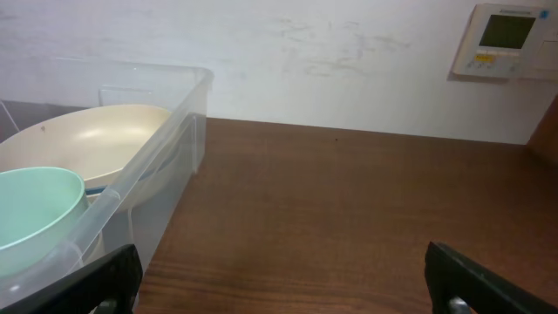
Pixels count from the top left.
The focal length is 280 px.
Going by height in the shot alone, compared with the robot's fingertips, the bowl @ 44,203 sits higher.
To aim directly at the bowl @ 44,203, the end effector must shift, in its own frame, down.
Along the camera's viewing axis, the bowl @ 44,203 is 7.6 inches out.
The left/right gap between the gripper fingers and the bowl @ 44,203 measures 6.3 inches to the left.
